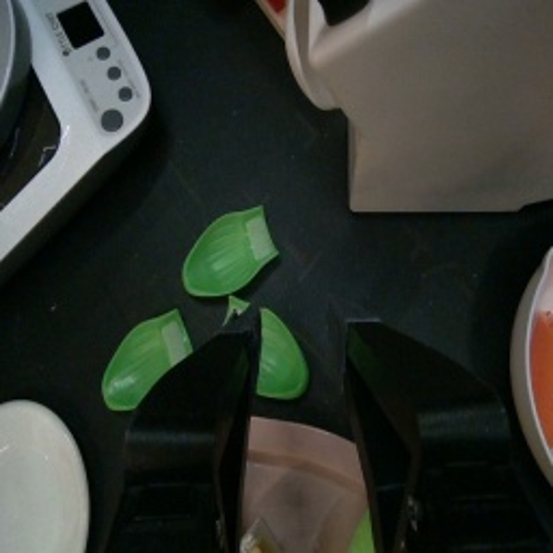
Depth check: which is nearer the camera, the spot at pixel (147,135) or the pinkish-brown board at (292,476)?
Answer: the pinkish-brown board at (292,476)
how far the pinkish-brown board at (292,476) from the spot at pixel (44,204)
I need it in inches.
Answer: ~7.2 inches
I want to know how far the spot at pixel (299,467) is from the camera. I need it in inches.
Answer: ~7.1 inches
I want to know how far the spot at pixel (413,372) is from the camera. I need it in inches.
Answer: ~3.3 inches
